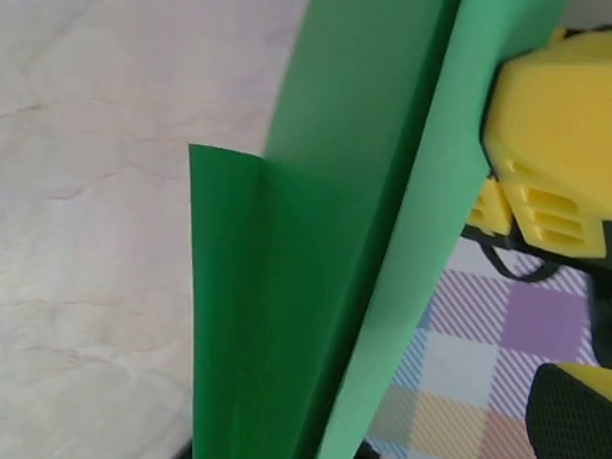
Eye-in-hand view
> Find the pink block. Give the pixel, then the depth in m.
I don't see the pink block anywhere in the frame.
